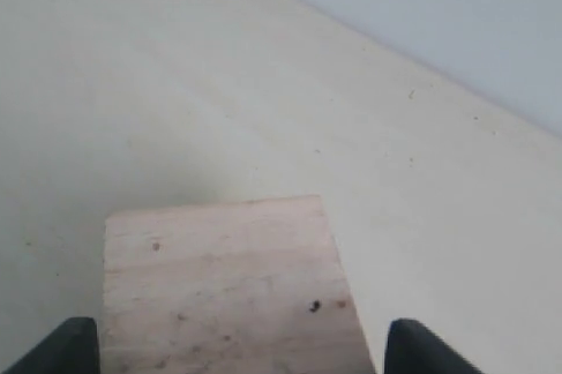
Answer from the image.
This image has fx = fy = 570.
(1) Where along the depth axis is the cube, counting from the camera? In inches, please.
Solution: 5.0 inches
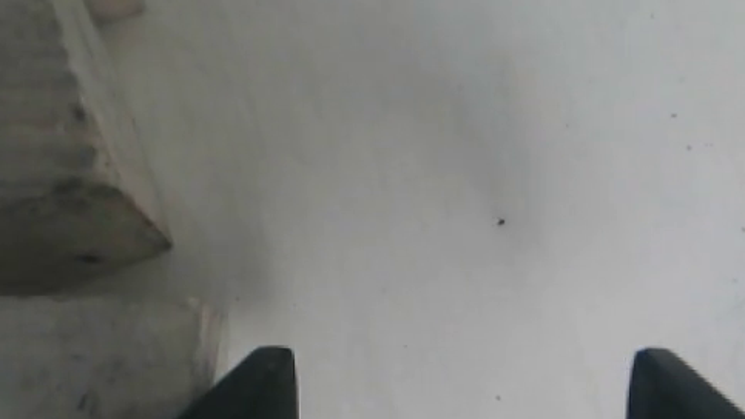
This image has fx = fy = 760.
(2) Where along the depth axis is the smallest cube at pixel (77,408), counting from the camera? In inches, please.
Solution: 3.9 inches
